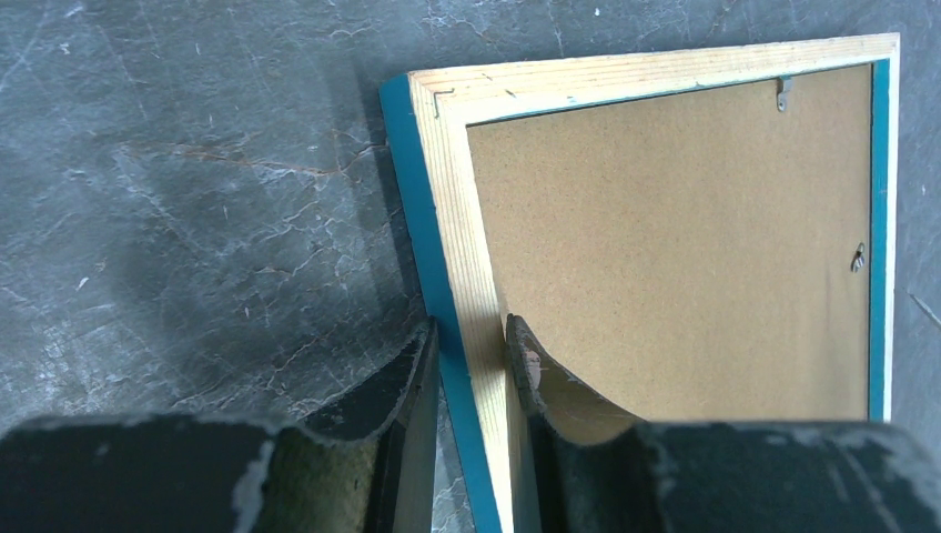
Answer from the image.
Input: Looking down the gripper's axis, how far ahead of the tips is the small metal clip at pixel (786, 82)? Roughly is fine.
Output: To be level with the small metal clip at pixel (786, 82), the gripper must still advance 5 in.
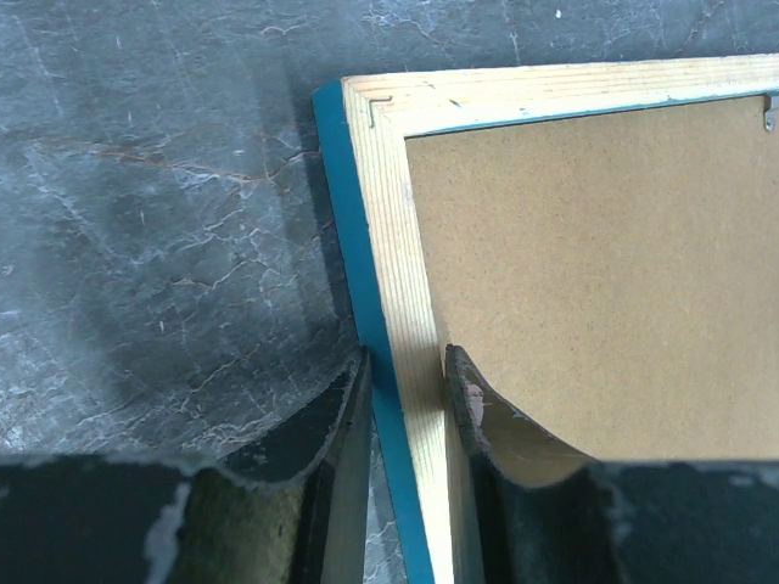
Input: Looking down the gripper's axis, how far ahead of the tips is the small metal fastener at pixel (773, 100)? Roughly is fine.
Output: To be level with the small metal fastener at pixel (773, 100), the gripper must still advance 5 in.
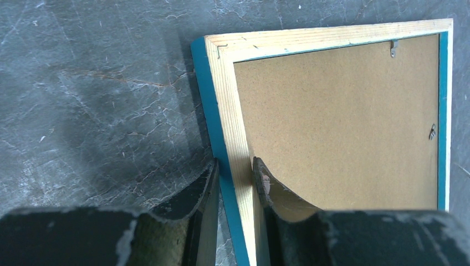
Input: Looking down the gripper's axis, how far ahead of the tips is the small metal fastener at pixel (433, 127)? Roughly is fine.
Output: To be level with the small metal fastener at pixel (433, 127), the gripper must still advance 5 in.
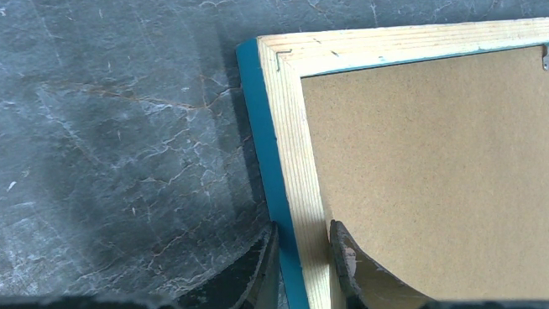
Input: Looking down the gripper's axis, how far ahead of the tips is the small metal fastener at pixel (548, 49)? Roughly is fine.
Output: To be level with the small metal fastener at pixel (548, 49), the gripper must still advance 5 in.
